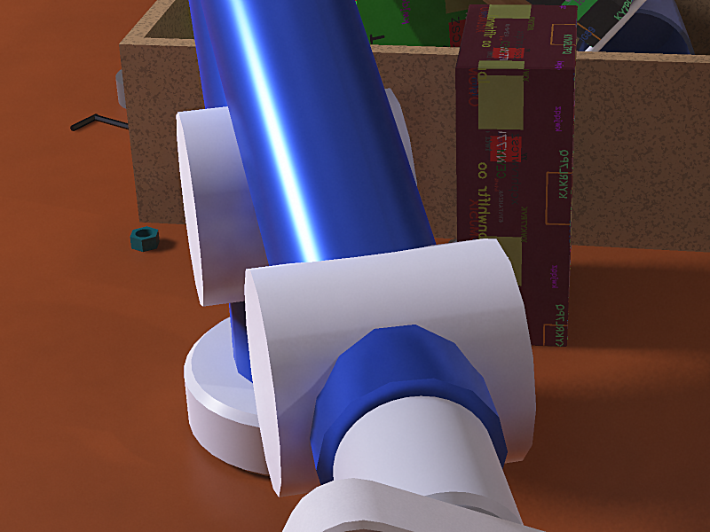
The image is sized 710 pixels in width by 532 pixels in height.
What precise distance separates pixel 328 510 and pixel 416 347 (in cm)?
11.4

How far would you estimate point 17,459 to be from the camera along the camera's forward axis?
80.3cm

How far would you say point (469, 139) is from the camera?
82.4cm

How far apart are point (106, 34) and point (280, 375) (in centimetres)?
78.0

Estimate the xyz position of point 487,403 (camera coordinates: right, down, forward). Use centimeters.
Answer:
(4.9, 5.1, 59.4)

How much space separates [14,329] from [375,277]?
0.350 meters

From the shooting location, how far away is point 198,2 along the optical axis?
78.0cm

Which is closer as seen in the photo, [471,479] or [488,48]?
[471,479]

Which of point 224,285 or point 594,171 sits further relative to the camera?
point 594,171

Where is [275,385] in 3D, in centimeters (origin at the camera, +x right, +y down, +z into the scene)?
(-3.0, 4.5, 60.7)

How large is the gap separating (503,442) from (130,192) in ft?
1.706

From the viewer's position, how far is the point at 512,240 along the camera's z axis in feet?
2.782

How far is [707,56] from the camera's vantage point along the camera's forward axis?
91.6 cm

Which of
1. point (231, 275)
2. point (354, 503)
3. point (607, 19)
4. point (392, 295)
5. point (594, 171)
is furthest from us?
point (607, 19)

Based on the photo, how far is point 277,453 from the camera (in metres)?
0.626

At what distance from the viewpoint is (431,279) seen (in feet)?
2.069

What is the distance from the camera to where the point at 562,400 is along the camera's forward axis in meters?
0.830
